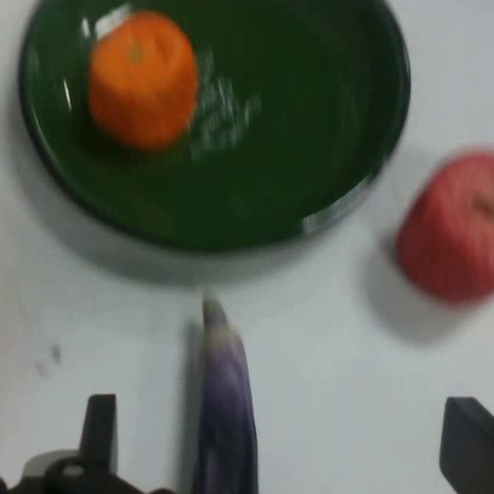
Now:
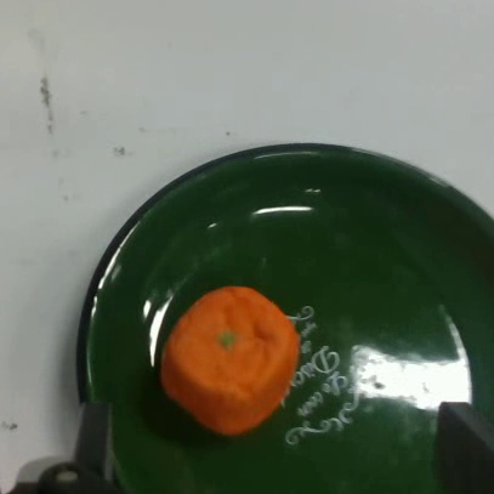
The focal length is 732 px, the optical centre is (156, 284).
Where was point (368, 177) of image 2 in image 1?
out of view
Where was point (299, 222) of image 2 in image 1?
out of view
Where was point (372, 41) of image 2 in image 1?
out of view
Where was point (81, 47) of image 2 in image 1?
out of view
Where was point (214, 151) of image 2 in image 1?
out of view
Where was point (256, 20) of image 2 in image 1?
out of view
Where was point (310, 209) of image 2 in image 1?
out of view
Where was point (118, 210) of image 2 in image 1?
out of view
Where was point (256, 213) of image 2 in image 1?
out of view
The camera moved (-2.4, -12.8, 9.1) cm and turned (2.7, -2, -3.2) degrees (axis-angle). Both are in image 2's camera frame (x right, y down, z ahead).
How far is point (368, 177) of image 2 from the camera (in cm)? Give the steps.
In image 1: out of view, so can't triangulate
Depth ≈ 38.9 cm
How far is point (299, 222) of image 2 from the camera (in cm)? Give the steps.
In image 1: out of view, so can't triangulate
Depth ≈ 38.8 cm
